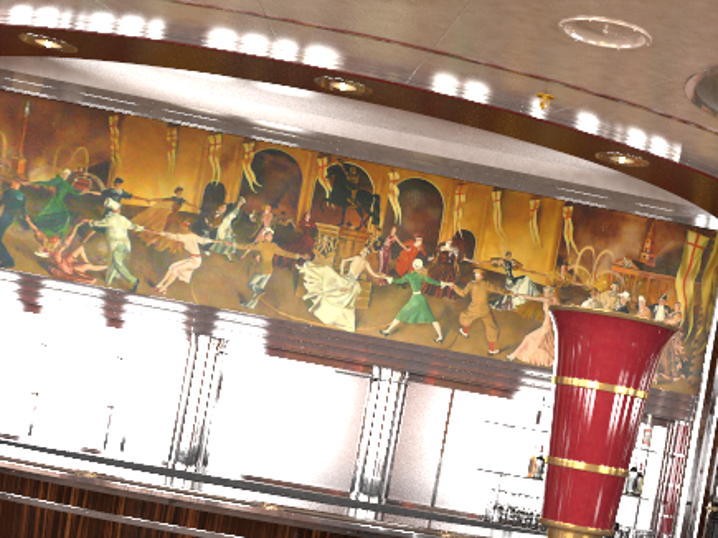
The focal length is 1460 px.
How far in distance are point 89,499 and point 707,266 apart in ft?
17.9

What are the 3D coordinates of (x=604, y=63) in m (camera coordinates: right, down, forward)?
(1.26, -1.05, 7.52)

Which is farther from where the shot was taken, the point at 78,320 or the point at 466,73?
the point at 78,320

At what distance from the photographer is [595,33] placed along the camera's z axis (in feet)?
23.5

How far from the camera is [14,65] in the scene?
448 inches

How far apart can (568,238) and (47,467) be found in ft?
15.9

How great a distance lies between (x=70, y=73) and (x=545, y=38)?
5123 millimetres

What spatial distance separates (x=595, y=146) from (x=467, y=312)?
2501 mm

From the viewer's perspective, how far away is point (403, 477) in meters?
11.4

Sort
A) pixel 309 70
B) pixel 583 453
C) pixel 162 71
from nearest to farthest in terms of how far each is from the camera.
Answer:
1. pixel 583 453
2. pixel 309 70
3. pixel 162 71

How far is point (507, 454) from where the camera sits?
37.7ft

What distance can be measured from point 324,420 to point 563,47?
192 inches

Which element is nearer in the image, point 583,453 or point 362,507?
point 583,453

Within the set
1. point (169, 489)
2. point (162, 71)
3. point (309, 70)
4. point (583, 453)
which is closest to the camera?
point (583, 453)

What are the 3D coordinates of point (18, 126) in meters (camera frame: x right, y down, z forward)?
(-2.53, -1.05, 11.39)

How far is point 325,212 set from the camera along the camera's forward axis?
449 inches

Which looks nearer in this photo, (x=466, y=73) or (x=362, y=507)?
(x=466, y=73)

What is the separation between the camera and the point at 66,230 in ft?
37.2

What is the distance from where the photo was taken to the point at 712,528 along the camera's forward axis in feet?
35.7

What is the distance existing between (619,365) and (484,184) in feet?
24.5

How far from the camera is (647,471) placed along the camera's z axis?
11504 millimetres

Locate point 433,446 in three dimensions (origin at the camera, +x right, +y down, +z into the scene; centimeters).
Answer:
(58, 140, 1147)

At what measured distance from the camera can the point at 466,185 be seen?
37.6 ft
